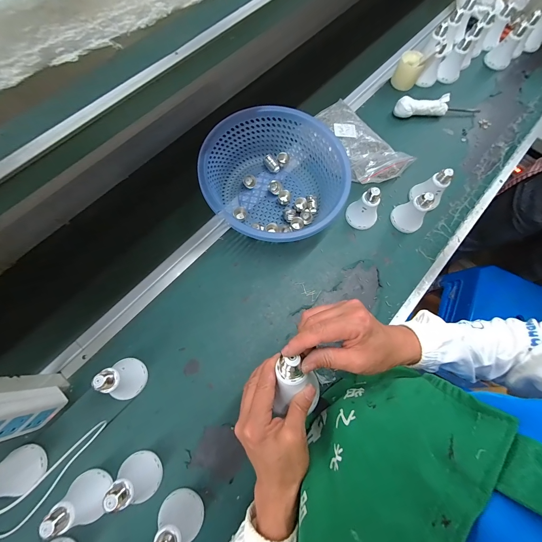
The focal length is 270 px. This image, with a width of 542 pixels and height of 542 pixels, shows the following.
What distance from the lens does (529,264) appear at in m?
0.893

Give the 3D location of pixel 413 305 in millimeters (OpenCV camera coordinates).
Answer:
(271, 66, 504)

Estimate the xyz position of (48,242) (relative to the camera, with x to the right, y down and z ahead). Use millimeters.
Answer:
(-506, -65, 604)

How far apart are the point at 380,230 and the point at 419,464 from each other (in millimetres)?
464

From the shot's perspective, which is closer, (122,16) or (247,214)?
(122,16)

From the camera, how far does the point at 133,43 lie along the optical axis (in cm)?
67.5

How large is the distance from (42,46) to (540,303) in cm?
112.1

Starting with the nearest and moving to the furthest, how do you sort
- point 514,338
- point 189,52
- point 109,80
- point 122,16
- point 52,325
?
point 122,16 < point 514,338 < point 52,325 < point 109,80 < point 189,52

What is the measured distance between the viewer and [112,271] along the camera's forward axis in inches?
27.97

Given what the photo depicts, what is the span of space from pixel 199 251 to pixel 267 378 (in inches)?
13.22

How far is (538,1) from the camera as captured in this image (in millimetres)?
741

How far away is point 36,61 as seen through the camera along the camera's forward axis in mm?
137

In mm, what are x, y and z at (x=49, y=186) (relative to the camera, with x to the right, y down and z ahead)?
(-422, -161, 504)

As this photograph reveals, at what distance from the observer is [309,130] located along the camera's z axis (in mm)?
534

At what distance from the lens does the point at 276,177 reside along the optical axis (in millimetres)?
597

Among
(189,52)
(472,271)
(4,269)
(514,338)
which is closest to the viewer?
(514,338)

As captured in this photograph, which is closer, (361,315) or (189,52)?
(361,315)

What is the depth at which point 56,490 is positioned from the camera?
15.65 inches

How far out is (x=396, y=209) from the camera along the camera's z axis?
0.565 metres

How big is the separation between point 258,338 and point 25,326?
47.6 cm

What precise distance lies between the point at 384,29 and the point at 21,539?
60.36 inches

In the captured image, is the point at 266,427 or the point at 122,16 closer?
the point at 122,16

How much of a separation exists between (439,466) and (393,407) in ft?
0.209
